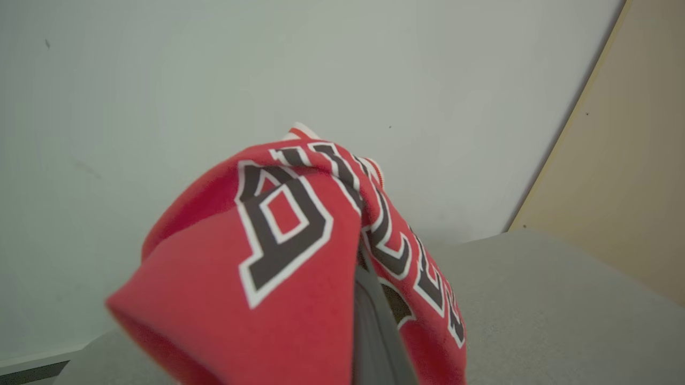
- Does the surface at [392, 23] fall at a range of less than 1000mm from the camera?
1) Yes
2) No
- 1) Yes
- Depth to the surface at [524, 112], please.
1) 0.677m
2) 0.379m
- 1) 0.677m
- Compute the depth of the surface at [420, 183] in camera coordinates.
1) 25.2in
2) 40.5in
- 1) 25.2in
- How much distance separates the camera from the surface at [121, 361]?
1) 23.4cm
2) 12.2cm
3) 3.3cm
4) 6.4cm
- 1) 23.4cm
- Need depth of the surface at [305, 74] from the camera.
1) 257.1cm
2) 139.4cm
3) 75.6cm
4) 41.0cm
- 4) 41.0cm
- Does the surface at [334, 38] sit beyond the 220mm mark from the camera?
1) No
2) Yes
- 2) Yes
